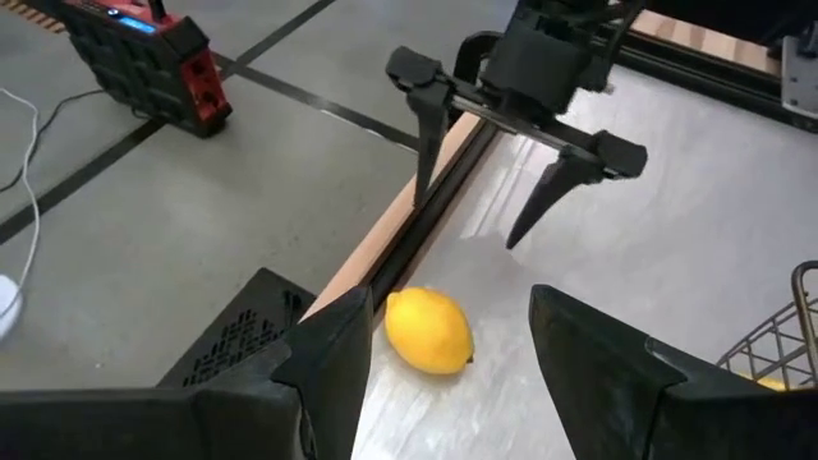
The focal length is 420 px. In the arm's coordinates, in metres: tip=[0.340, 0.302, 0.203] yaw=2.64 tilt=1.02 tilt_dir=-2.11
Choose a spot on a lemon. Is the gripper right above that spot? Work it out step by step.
Lemon: at (424, 320)
Spot straight below the gripper: (410, 456)
Gap right in the image ~ 0.007 m
Gap up in the image ~ 0.072 m
Image right, in the arm's axes = (cos(yaw), sin(yaw)) = (cos(2.64), sin(2.64)) = (-0.877, 0.481)
Image up, in the arm's axes = (-sin(yaw), cos(yaw)) = (-0.481, -0.877)
Move = gap right * image right + gap up * image up = 0.007 * (-0.877, 0.481) + 0.072 * (-0.481, -0.877) = (-0.041, -0.060) m
Target = tip + move = (0.340, 0.302) + (-0.041, -0.060) = (0.299, 0.242) m
Distance to move = sqrt((-0.041)**2 + (-0.060)**2) = 0.073 m
Lined up (within 0.02 m)? 0.073 >= 0.02, so no
